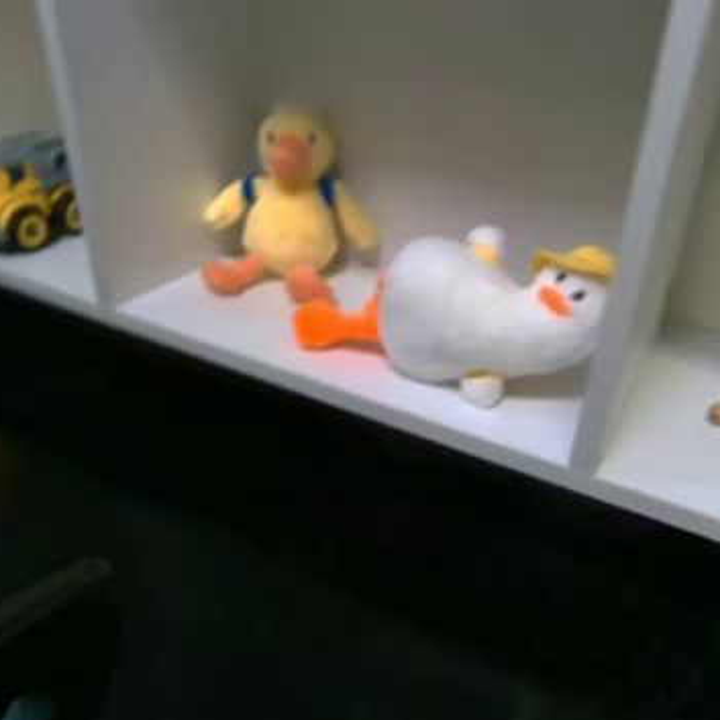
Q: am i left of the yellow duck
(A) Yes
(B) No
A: B
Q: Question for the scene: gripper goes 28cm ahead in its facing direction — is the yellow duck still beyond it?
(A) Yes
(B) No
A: A
